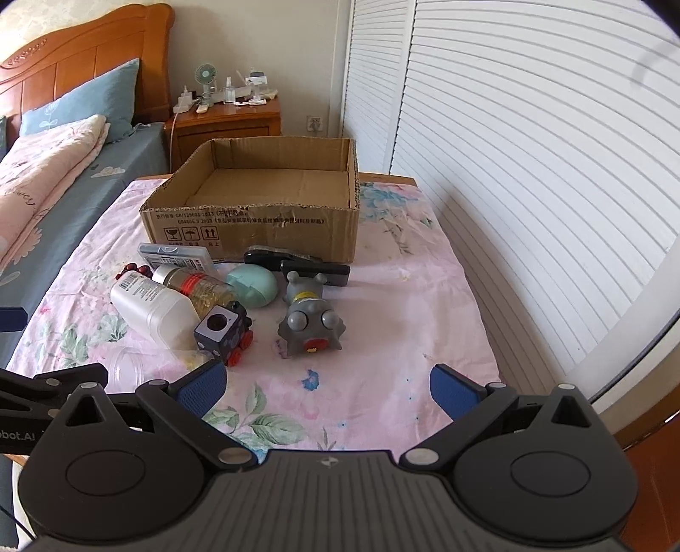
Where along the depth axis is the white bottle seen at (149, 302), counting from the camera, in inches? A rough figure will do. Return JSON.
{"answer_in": 9}

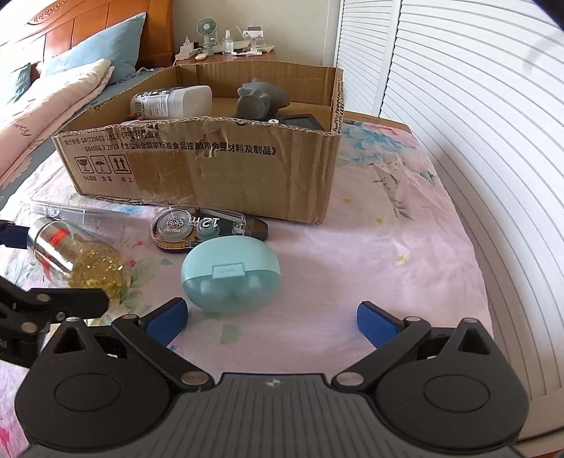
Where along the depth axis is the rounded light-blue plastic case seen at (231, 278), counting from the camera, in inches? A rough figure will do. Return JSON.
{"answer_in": 6}

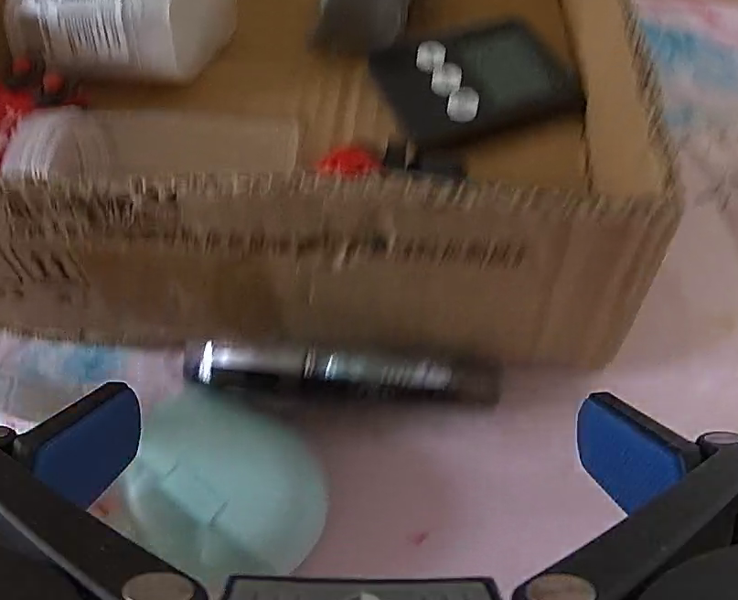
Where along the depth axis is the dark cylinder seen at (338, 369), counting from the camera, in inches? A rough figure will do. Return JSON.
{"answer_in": 7}

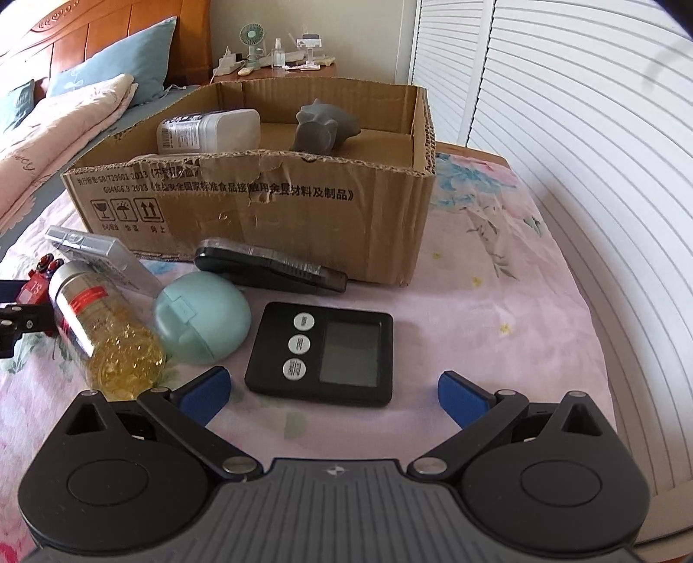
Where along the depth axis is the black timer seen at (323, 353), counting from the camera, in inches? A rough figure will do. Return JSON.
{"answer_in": 6}

